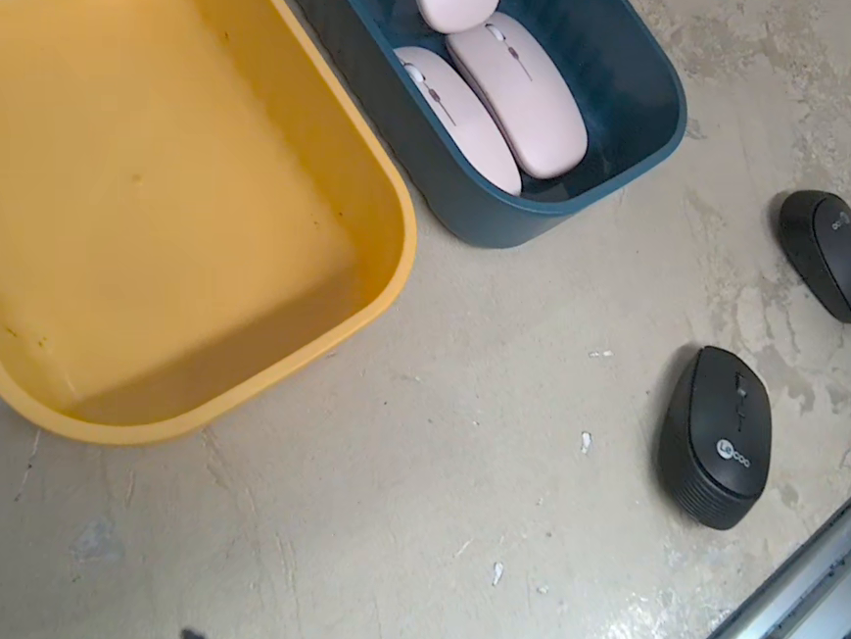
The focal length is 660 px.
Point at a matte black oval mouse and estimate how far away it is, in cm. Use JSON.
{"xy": [717, 426], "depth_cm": 35.0}
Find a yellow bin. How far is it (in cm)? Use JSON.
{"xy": [129, 165], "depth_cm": 30.4}
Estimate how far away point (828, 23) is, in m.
0.591
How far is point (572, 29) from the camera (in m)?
0.421
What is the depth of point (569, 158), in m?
0.381
